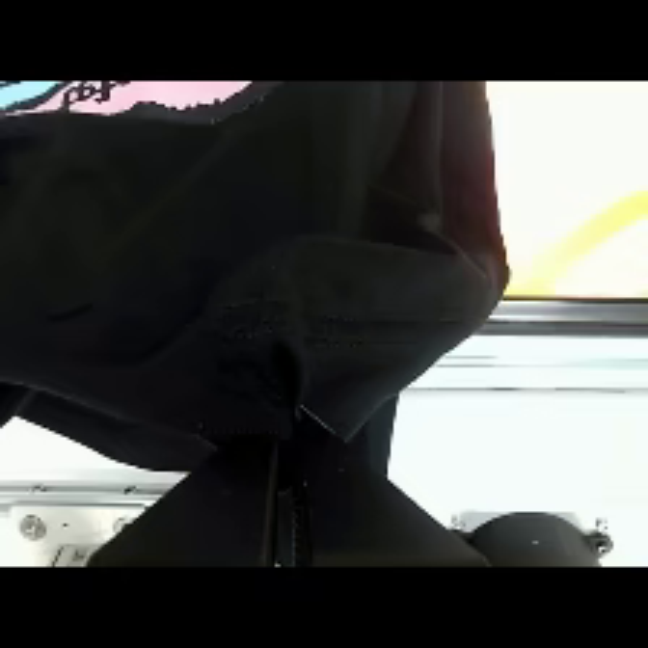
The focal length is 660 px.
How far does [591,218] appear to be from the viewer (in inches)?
16.08

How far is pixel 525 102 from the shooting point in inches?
15.14

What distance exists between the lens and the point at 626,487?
0.48 m

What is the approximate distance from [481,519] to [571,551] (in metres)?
0.06

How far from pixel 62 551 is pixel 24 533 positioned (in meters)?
0.03

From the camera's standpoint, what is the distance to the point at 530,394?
1.502 ft

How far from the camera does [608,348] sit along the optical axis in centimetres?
44.1

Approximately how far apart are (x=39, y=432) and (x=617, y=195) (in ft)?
1.39

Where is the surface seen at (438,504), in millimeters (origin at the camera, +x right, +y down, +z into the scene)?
(117, 110, 495)

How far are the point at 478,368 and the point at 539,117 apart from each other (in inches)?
6.39

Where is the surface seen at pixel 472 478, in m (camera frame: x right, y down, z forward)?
(0.140, 0.089, 0.486)

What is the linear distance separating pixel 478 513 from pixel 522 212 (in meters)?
0.22

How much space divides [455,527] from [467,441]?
7.4 cm

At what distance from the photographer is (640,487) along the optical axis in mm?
480

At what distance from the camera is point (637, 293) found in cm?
42.4

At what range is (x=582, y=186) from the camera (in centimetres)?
40.1

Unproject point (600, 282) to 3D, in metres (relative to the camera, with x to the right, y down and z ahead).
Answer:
(0.203, -0.048, 0.424)

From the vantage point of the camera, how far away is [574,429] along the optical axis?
466 millimetres
